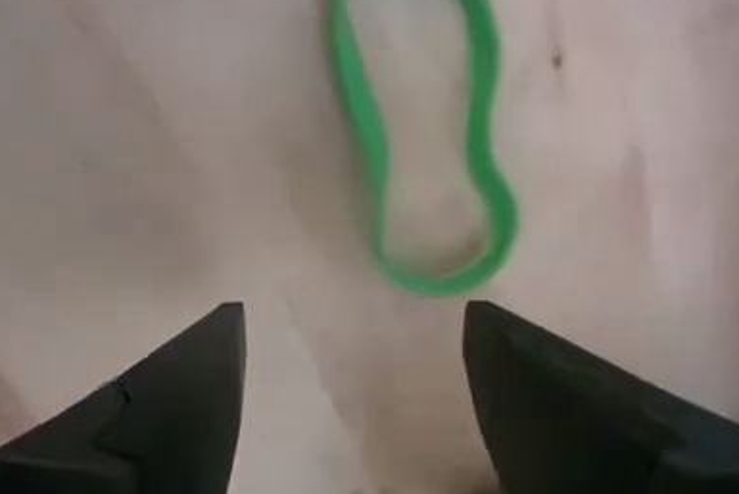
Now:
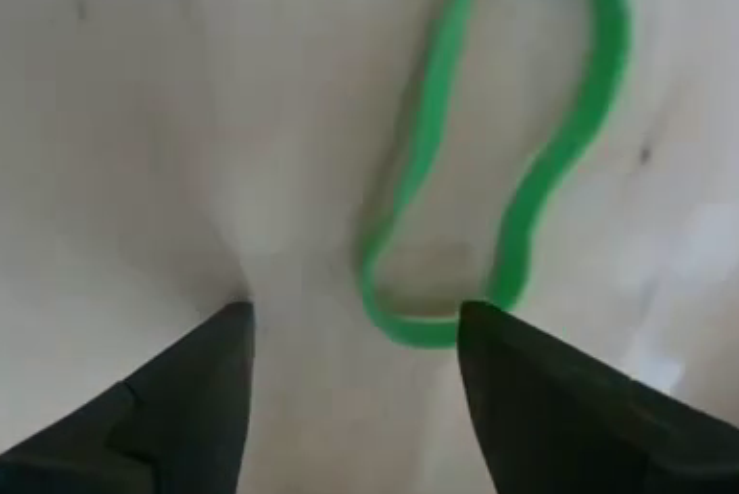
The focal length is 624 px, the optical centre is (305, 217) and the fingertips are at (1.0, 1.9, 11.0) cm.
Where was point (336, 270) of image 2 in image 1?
[360, 260]
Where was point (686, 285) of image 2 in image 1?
[664, 140]
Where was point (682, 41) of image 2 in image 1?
out of view
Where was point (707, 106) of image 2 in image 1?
[583, 4]
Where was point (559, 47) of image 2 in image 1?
[437, 26]
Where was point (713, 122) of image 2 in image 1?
[596, 12]
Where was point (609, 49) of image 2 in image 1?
[478, 14]
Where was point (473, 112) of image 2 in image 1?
[398, 94]
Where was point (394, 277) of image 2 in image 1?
[412, 244]
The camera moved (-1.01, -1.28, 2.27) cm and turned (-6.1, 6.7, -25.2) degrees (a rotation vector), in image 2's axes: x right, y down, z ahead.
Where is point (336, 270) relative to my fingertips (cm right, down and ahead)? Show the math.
In image 1: (360, 260)
Lens distortion: small
With the camera's turn undone = (360, 260) rotated by (6.1, -6.7, 25.2) degrees = (280, 199)
Disparity in y = 199 − 270 = -71 px
Pixels from centre = 199 − 217 = -18 px
Depth = (focal length × move down − pixels from centre × move ahead) ÷ disparity = (624 × (-1.28) − (-18) × 2.27) ÷ (-71) = (-798.72 − (-40.86)) ÷ (-71) = -757.86 ÷ (-71) = 10.7 cm
Right of the camera = (x − centre x) × depth ÷ focal length = (336 − 305) × 10.7 ÷ 624 = 0.5 cm
Down from the camera = (y − centre y) × depth ÷ focal length = (270 − 217) × 10.7 ÷ 624 = 0.9 cm
Offset = (right, down, depth) − fingertips = (0.5, 0.9, 10.7) − (1.0, 1.9, 11.0) = (-0.5, -1.0, -0.3) cm
Would closing now pinch that exact spot? maybe
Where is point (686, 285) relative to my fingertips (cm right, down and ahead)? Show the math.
In image 1: (664, 140)
Lens distortion: small
With the camera's turn undone = (664, 140) rotated by (6.1, -6.7, 25.2) degrees = (589, 218)
Disparity in x = 589 − 686 = -97 px
Pixels from centre = 589 − 305 = 284 px
Depth = (focal length × move right − pixels from centre × move ahead) ÷ disparity = (624 × (-1.01) − 284 × 2.27) ÷ (-97) = (-630.24 − 644.68) ÷ (-97) = -1274.92 ÷ (-97) = 13.1 cm
Right of the camera ≈ 8.1 cm
Down from the camera ≈ 1.5 cm
Offset = (right, down, depth) − fingertips = (8.1, 1.5, 13.1) − (1.0, 1.9, 11.0) = (7.1, -0.4, 2.1) cm
Would closing now pinch that exact spot? no
